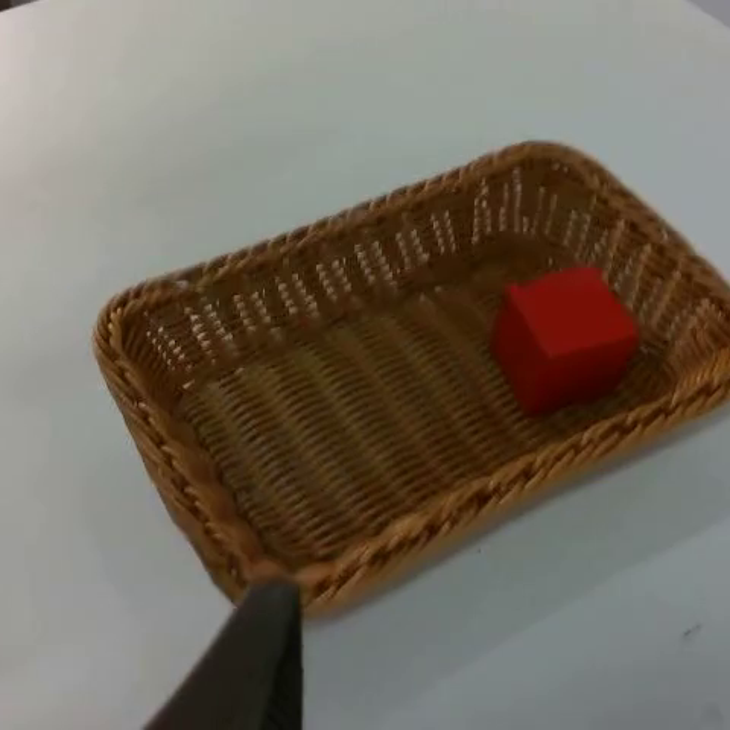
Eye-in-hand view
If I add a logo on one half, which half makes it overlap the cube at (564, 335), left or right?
Right
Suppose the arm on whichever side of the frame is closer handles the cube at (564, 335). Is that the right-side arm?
Yes
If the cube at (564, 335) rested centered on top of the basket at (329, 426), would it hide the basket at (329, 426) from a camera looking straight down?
No
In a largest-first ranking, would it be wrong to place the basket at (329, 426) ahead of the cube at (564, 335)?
No
